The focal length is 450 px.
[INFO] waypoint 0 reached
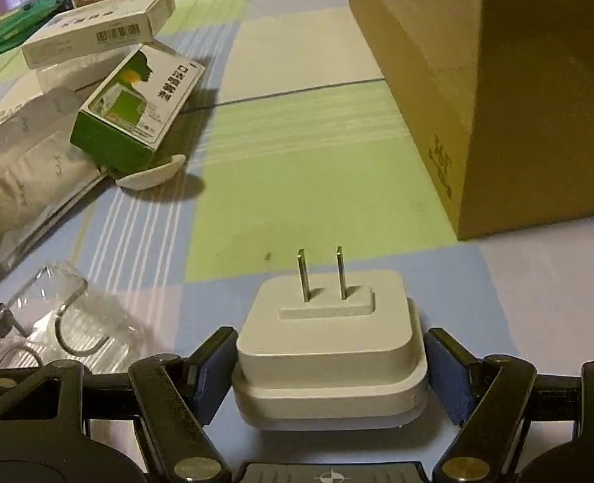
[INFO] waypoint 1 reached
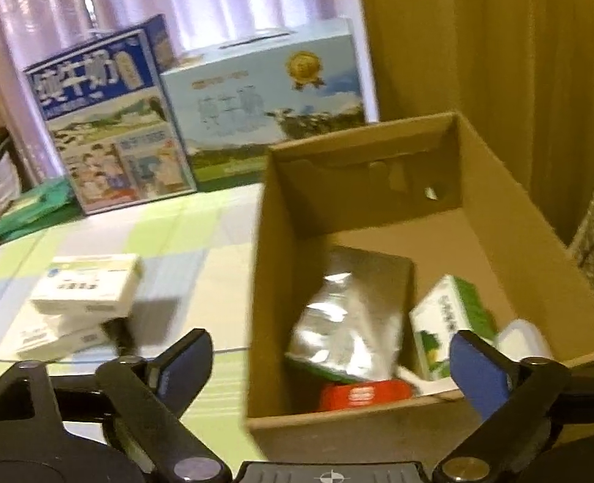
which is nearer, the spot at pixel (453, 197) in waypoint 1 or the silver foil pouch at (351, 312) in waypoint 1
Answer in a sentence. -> Between the spot at pixel (453, 197) in waypoint 1 and the silver foil pouch at (351, 312) in waypoint 1, the one more in the foreground is the silver foil pouch at (351, 312) in waypoint 1.
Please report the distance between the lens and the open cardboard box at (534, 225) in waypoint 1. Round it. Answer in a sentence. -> The picture puts the open cardboard box at (534, 225) in waypoint 1 at a depth of 31 centimetres.
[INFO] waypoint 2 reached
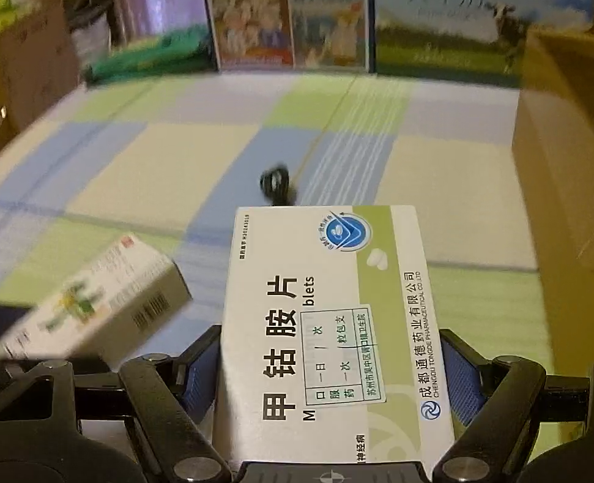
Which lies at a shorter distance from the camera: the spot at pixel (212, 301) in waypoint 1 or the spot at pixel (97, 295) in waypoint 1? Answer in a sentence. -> Comparing how far the spot at pixel (212, 301) in waypoint 1 and the spot at pixel (97, 295) in waypoint 1 are from the camera, the nearer is the spot at pixel (97, 295) in waypoint 1.
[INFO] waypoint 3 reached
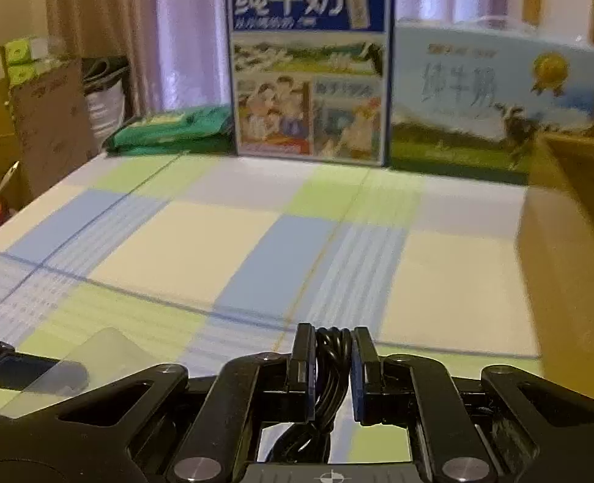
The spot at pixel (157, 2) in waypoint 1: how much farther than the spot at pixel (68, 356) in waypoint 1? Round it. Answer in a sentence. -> The difference in camera distance, the spot at pixel (157, 2) in waypoint 1 minus the spot at pixel (68, 356) in waypoint 1, is 90 centimetres.
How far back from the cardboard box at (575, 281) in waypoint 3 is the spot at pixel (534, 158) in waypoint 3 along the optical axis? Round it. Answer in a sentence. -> Behind the cardboard box at (575, 281) in waypoint 3, at a greater camera distance, sits the spot at pixel (534, 158) in waypoint 3, by 13 centimetres.
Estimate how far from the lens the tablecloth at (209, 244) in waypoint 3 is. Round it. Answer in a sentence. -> Along the camera's viewing axis, the tablecloth at (209, 244) in waypoint 3 is 48 centimetres out.
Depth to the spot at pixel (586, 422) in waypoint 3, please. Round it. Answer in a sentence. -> The spot at pixel (586, 422) in waypoint 3 lies at roughly 6 centimetres from the camera.
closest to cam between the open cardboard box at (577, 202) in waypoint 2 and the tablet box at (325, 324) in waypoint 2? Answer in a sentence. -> Between the open cardboard box at (577, 202) in waypoint 2 and the tablet box at (325, 324) in waypoint 2, the one that comes first in depth is the tablet box.
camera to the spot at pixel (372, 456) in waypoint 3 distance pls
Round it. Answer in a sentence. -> From the look of it, the spot at pixel (372, 456) in waypoint 3 is 26 centimetres from the camera.
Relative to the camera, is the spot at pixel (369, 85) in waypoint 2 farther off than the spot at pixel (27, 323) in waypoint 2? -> yes
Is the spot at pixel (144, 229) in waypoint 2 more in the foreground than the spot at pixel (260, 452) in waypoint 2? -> no
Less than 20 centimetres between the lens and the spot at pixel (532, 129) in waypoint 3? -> no
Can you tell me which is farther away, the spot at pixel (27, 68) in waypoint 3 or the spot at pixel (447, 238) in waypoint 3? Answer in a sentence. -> From the camera's viewpoint, the farther of the spot at pixel (27, 68) in waypoint 3 and the spot at pixel (447, 238) in waypoint 3 is the spot at pixel (27, 68) in waypoint 3.
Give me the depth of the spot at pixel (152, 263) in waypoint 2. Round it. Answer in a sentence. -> In camera coordinates, the spot at pixel (152, 263) in waypoint 2 has a depth of 19 centimetres.
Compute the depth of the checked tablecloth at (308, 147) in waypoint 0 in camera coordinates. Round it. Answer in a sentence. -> The camera is separated from the checked tablecloth at (308, 147) in waypoint 0 by 29 centimetres.
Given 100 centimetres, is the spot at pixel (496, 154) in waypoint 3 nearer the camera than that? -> yes
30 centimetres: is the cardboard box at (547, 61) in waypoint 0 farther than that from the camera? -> no
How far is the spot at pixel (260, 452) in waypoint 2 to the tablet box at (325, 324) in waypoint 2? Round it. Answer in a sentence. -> The tablet box at (325, 324) in waypoint 2 lies at a distance from the spot at pixel (260, 452) in waypoint 2 of about 4 centimetres.
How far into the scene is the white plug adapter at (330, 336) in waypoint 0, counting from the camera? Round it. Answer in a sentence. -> The range from the camera to the white plug adapter at (330, 336) in waypoint 0 is 12 centimetres.
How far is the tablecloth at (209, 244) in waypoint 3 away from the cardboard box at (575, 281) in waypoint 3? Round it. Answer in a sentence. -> The tablecloth at (209, 244) in waypoint 3 and the cardboard box at (575, 281) in waypoint 3 sit about 35 centimetres from each other.
